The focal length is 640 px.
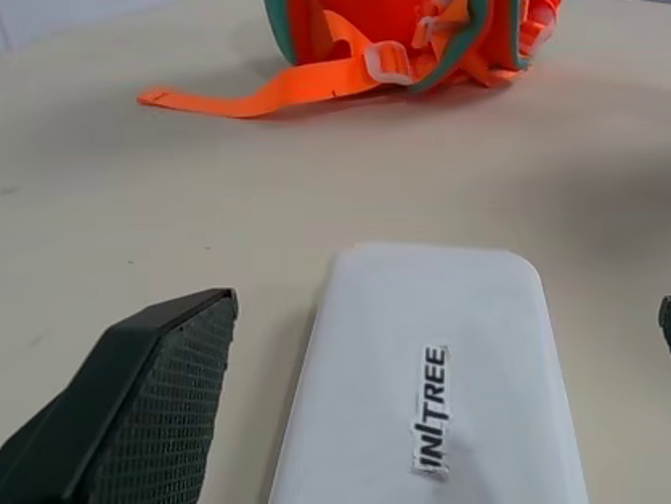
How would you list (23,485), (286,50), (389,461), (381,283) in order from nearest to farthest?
(23,485) < (389,461) < (381,283) < (286,50)

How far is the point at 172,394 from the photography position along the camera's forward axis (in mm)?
78

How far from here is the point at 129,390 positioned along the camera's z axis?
0.227 feet

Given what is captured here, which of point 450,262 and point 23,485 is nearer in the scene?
point 23,485

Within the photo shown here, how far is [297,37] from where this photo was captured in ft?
1.388

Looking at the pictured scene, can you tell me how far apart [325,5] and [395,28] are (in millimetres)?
48

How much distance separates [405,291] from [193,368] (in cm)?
12.3

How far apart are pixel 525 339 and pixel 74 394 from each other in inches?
5.40

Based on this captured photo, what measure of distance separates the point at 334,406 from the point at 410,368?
2.4 cm

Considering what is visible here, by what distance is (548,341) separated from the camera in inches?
7.06

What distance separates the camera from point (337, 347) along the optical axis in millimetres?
181

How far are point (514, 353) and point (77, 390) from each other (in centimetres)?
13.0

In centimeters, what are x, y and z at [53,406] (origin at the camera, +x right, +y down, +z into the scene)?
(-2.9, 1.6, 6.8)

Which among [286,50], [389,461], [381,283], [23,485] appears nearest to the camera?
[23,485]

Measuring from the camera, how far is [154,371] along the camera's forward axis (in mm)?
73

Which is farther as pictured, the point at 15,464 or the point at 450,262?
the point at 450,262

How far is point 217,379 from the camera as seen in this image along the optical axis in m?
0.097

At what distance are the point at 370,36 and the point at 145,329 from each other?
38.5cm

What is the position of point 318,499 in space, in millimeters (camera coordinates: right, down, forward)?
(-4, 55, 140)

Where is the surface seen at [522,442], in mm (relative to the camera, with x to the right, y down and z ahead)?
(45, 46, 147)

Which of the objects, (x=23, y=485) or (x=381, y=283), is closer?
(x=23, y=485)

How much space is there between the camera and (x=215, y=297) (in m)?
0.100

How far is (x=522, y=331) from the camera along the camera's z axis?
0.181m
